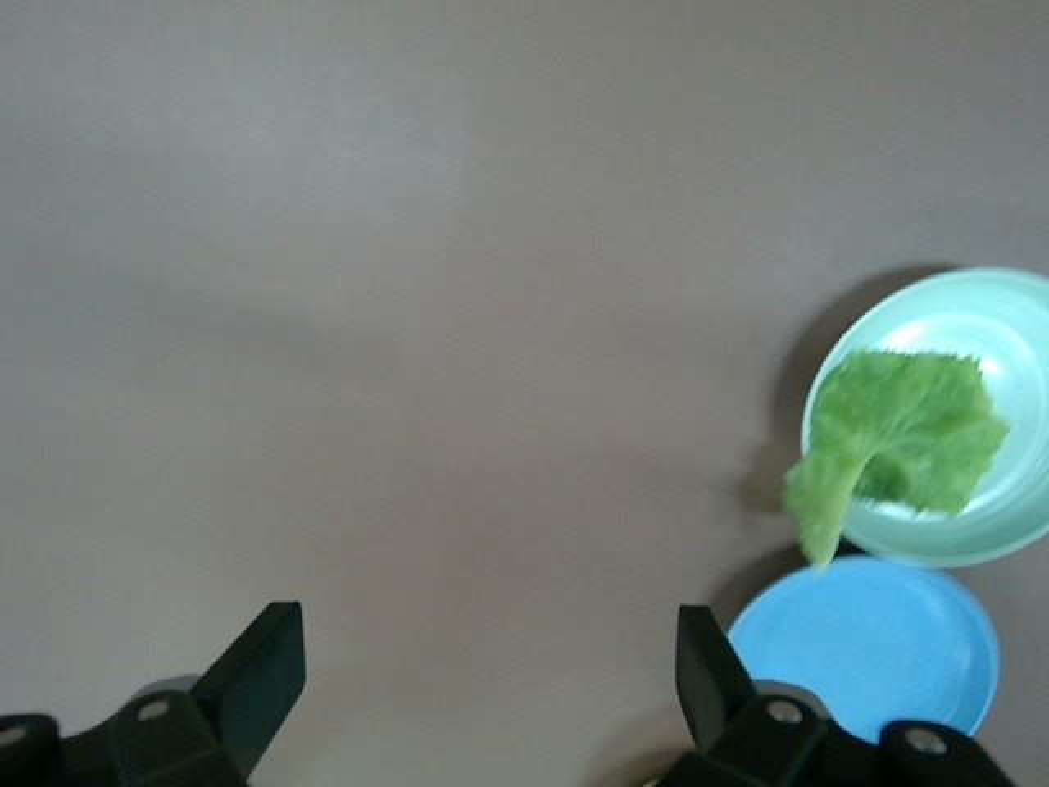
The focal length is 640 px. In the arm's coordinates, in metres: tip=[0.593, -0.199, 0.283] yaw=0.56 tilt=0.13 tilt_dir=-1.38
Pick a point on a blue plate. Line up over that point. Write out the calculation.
Blue plate: pixel (871, 648)
Going straight down, the gripper lands at: (534, 403)
Error right in the image: about 0.247 m
Error up in the image: about -0.187 m
Image right, in the arm's axes = (cos(yaw), sin(yaw)) = (cos(0.56), sin(0.56)) = (0.847, 0.531)
Image up, in the arm's axes = (-sin(yaw), cos(yaw)) = (-0.531, 0.847)
Move = error right * image right + error up * image up = 0.247 * (0.847, 0.531) + (-0.187) * (-0.531, 0.847) = (0.309, -0.027) m
Goal = tip + move = (0.593, -0.199) + (0.309, -0.027) = (0.902, -0.226) m
Length of the move = sqrt(0.309^2 + (-0.027)^2) = 0.310 m
Lined up already (within 0.02 m)? 0.310 >= 0.02, so no
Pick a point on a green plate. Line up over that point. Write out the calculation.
Green plate: pixel (1017, 322)
Going straight down, the gripper lands at: (534, 403)
Error right in the image: about 0.310 m
Error up in the image: about 0.054 m
Image right, in the arm's axes = (cos(yaw), sin(yaw)) = (cos(0.56), sin(0.56)) = (0.847, 0.531)
Image up, in the arm's axes = (-sin(yaw), cos(yaw)) = (-0.531, 0.847)
Move = error right * image right + error up * image up = 0.310 * (0.847, 0.531) + 0.054 * (-0.531, 0.847) = (0.234, 0.210) m
Goal = tip + move = (0.593, -0.199) + (0.234, 0.210) = (0.827, 0.011) m
Length of the move = sqrt(0.234^2 + 0.210^2) = 0.314 m
Lined up already (within 0.02 m)? 0.314 >= 0.02, so no
